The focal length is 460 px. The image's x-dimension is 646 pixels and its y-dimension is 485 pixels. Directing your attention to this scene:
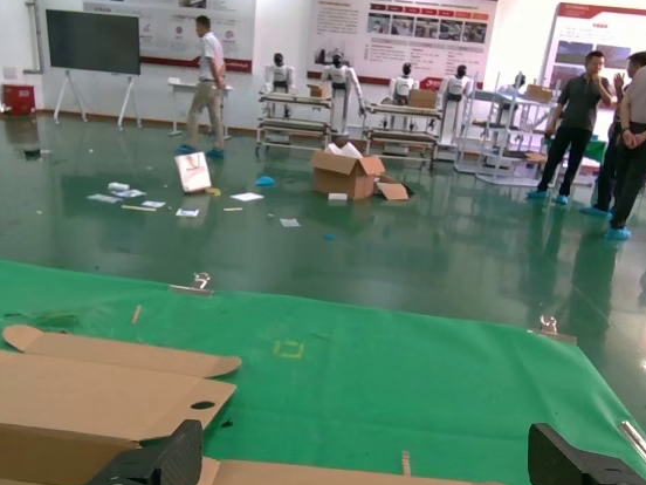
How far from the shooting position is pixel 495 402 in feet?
1.837

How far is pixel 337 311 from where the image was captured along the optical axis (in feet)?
2.479

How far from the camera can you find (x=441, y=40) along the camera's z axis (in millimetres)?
5721

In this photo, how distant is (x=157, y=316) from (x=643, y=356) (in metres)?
2.159

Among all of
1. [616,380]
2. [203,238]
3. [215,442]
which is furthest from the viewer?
[203,238]

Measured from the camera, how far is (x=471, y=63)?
5.743 metres

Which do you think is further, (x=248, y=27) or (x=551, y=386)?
(x=248, y=27)

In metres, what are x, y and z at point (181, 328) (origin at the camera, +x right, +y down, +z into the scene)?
(-0.202, 0.124, 0.667)

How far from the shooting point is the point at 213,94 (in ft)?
16.874

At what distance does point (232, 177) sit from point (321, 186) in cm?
98.5

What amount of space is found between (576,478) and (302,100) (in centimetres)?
592.6

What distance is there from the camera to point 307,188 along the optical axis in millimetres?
4696

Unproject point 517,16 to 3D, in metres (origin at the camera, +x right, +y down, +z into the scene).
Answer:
(2.386, -2.761, 5.464)

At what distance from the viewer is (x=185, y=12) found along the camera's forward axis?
595.7cm

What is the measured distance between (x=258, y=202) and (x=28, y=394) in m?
3.636

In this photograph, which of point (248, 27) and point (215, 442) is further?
point (248, 27)

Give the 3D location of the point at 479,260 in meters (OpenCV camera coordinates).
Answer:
(1.050, 0.122, 3.050)

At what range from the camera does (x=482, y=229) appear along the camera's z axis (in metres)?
3.723

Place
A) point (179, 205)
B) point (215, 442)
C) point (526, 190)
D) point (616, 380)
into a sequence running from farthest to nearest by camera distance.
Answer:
point (526, 190), point (179, 205), point (616, 380), point (215, 442)

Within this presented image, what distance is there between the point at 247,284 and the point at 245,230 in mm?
869

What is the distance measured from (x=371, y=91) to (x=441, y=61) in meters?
0.972

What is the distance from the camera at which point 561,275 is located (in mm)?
2838
